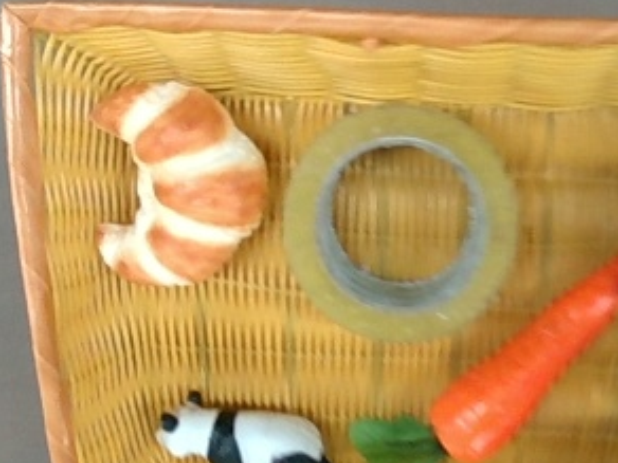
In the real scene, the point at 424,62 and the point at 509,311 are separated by fourteen centimetres, point to point.
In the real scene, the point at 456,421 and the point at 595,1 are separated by twenty-two centimetres, point to point.
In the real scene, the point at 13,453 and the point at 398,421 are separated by twenty-three centimetres, point to point.
